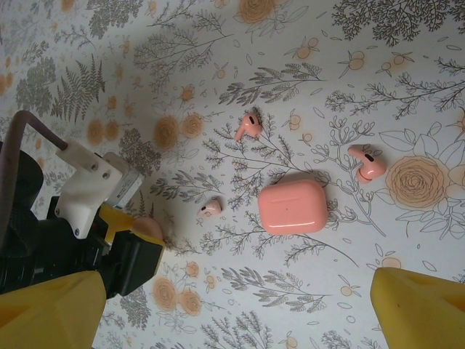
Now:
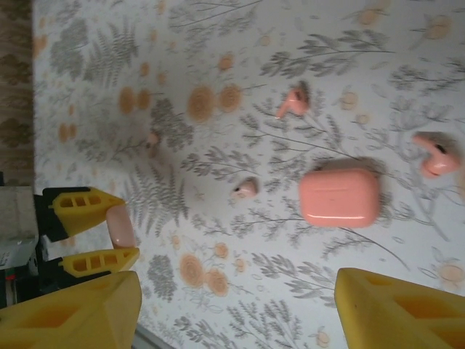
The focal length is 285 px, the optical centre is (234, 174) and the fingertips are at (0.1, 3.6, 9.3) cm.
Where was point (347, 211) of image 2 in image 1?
[301, 218]
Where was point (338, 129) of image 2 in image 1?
[289, 147]
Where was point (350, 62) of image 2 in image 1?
[293, 90]
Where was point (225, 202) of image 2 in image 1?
[194, 222]
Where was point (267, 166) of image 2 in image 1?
[230, 184]
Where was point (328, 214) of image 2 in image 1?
[284, 223]
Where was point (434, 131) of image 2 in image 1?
[364, 144]
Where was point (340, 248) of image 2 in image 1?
[299, 253]
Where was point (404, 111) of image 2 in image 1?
[339, 128]
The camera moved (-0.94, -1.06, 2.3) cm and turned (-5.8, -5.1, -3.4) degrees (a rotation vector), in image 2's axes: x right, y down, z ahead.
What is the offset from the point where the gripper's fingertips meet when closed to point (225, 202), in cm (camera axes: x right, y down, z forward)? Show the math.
Same point in image 1: (194, 222)
Lens distortion: small
Without the rotation = (194, 222) rotated by (5.8, 5.1, 3.4) degrees = (218, 191)
Shift in y = 191 - 202 = -11 px
Pixels from centre = 191 - 174 = 17 px
Depth = (focal length * move down - pixels from centre * move ahead) / shift = (285 * (-1.06) - 17 * 2.3) / (-11) = (-302.1 - 39.1) / (-11) = -341.2 / (-11) = 31.0 cm
Right of the camera = (x - centre x) * depth / focal length = (225 - 234) * 31.0 / 285 = -1.0 cm
Down from the camera = (y - centre y) * depth / focal length = (202 - 174) * 31.0 / 285 = 3.0 cm
From the fingertips = (right, down, depth) - fingertips = (-1.0, 3.0, 31.0) - (0.1, 3.6, 9.3) = (-1.1, -0.6, 21.7) cm
If I closed now, would that point be between the fingertips? no
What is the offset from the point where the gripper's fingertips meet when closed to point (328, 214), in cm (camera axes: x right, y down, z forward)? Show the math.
Same point in image 1: (284, 223)
Lens distortion: small
Without the rotation = (284, 223) rotated by (5.8, 5.1, 3.4) degrees = (308, 198)
Shift in x = 308 - 328 = -20 px
Pixels from centre = 308 - 234 = 74 px
Depth = (focal length * move right - pixels from centre * move ahead) / shift = (285 * (-0.94) - 74 * 2.3) / (-20) = (-267.9 - 170.2) / (-20) = -438.1 / (-20) = 21.9 cm
Right of the camera = (x - centre x) * depth / focal length = (328 - 234) * 21.9 / 285 = 7.2 cm
Down from the camera = (y - centre y) * depth / focal length = (214 - 174) * 21.9 / 285 = 3.1 cm
From the fingertips = (right, down, depth) - fingertips = (7.2, 3.1, 21.9) - (0.1, 3.6, 9.3) = (7.1, -0.5, 12.6) cm
If I closed now, would that point be between the fingertips? no
